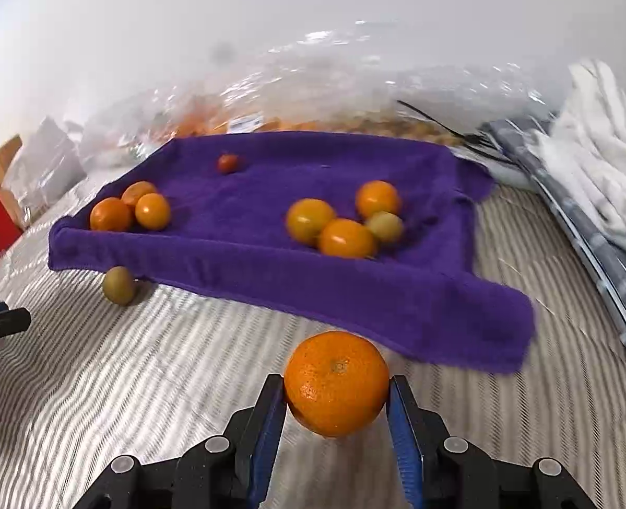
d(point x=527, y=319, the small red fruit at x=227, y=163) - 31.3 centimeters.
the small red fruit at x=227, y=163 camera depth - 33.5 centimeters.
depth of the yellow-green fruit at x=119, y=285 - 19.1 centimeters.
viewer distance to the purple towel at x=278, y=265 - 17.0 centimeters.
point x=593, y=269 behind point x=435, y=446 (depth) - 10.0 centimeters.
